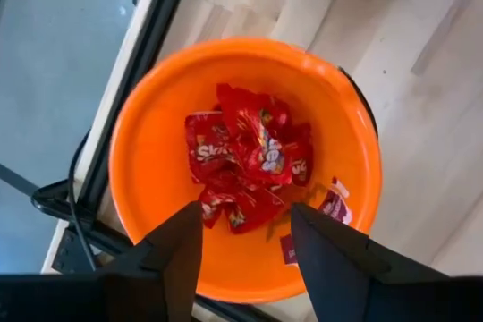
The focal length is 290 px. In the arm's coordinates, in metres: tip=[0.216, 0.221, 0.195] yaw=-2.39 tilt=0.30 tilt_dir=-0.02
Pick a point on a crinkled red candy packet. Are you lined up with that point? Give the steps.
Crinkled red candy packet: pixel (249, 148)
Going straight down, the gripper lands at: (268, 167)
Gap right in the image ≈ -0.015 m
Gap up in the image ≈ 0.014 m
Image right, in the arm's axes = (cos(yaw), sin(yaw)) = (cos(-2.39), sin(-2.39)) = (-0.731, -0.683)
Image up, in the arm's axes = (-sin(yaw), cos(yaw)) = (0.683, -0.731)
Move = gap right * image right + gap up * image up = -0.015 * (-0.731, -0.683) + 0.014 * (0.683, -0.731) = (0.021, 0.000) m
Goal = tip + move = (0.216, 0.221) + (0.021, 0.000) = (0.237, 0.221) m
Distance to move = sqrt(0.021^2 + 0.000^2) = 0.021 m
Lined up (within 0.02 m)? 0.021 >= 0.02, so no
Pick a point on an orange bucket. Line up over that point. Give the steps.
Orange bucket: pixel (246, 275)
Going straight down, the gripper lands at: (268, 167)
Gap right in the image ≈ -0.012 m
Gap up in the image ≈ -0.073 m
Image right, in the arm's axes = (cos(yaw), sin(yaw)) = (cos(-2.39), sin(-2.39)) = (-0.731, -0.683)
Image up, in the arm's axes = (-sin(yaw), cos(yaw)) = (0.683, -0.731)
Move = gap right * image right + gap up * image up = -0.012 * (-0.731, -0.683) + (-0.073) * (0.683, -0.731) = (-0.041, 0.062) m
Goal = tip + move = (0.216, 0.221) + (-0.041, 0.062) = (0.175, 0.283) m
Distance to move = sqrt((-0.041)^2 + 0.062^2) = 0.074 m
Lined up before the move (within 0.02 m)? 0.074 >= 0.02, so no
